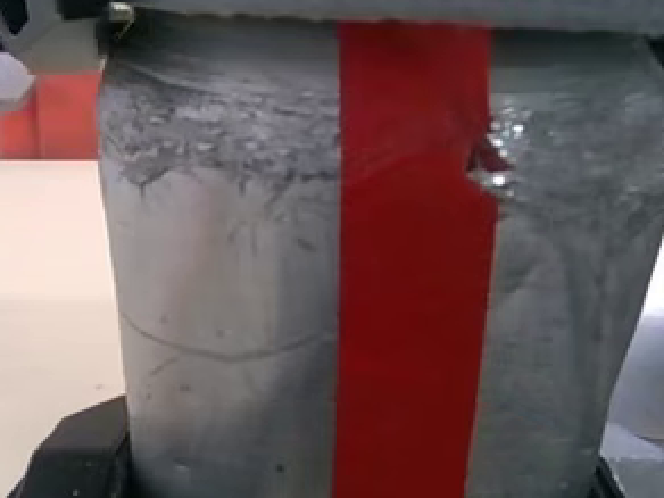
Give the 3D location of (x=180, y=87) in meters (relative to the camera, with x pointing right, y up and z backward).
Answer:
(-0.010, 0.011, -0.063)

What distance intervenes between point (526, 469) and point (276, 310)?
0.072 ft

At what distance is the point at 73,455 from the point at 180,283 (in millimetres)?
23

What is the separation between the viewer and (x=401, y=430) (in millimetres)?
62

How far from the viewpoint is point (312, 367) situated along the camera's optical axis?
0.062m

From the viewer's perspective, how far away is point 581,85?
64mm

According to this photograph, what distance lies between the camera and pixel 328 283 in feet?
0.200

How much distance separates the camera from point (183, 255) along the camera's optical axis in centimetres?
6.4

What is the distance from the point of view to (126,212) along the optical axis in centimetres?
6.6

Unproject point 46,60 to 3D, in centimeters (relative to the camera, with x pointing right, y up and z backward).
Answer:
(-2.1, 1.4, -6.7)

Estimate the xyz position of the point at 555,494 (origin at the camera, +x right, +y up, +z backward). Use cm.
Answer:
(1.7, -1.9, -6.8)

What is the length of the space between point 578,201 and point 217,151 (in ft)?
0.081

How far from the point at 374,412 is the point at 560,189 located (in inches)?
0.77

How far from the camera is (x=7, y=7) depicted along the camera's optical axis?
2.80 inches

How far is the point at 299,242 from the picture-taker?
6.1cm

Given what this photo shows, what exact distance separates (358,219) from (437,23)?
14 millimetres

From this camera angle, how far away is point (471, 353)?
0.062m
